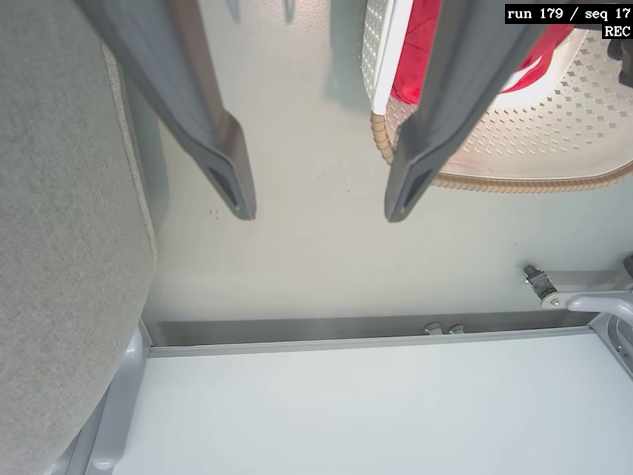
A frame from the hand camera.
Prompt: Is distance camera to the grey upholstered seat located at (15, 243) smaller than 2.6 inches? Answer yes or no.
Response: No

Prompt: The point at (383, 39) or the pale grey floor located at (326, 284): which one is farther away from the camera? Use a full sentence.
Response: Depth comparison of the point at (383, 39) and the pale grey floor located at (326, 284): the farther is the pale grey floor located at (326, 284).

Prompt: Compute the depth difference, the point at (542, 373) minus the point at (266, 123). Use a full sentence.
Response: The point at (542, 373) is more remote from the camera than the point at (266, 123) by 8.7 inches.

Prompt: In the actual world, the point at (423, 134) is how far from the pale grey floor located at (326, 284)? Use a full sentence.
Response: The direct distance between the point at (423, 134) and the pale grey floor located at (326, 284) works out to 20.4 inches.

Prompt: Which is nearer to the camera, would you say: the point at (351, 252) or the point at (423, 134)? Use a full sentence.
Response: Depth-wise, of the point at (351, 252) and the point at (423, 134), the nearer is the point at (423, 134).

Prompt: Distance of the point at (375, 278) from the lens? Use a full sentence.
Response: Looking through the camera, the point at (375, 278) is about 23.2 inches away.

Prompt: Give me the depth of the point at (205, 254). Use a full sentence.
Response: The photo places the point at (205, 254) at a depth of 19.8 inches.

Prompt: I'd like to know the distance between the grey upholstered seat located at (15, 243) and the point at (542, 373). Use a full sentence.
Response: Going straight from the grey upholstered seat located at (15, 243) to the point at (542, 373) covers 30.6 inches.

